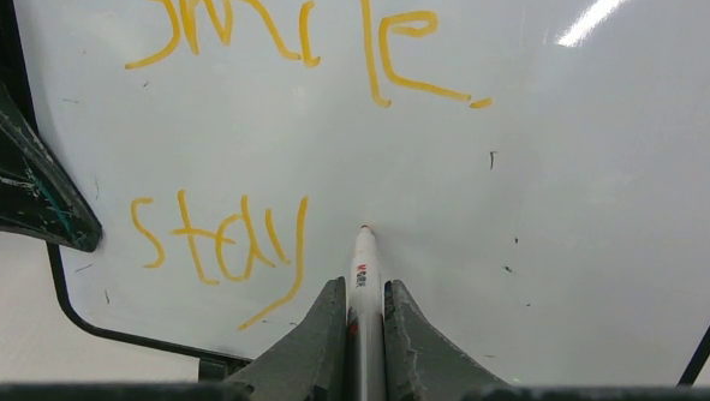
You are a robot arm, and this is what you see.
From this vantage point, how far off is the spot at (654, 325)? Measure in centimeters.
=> 23.9cm
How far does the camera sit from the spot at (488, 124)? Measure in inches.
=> 8.4in
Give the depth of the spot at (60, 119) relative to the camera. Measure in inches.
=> 9.7in
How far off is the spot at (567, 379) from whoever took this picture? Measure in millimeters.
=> 259mm
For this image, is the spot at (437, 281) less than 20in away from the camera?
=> yep
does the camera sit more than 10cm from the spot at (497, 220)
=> yep
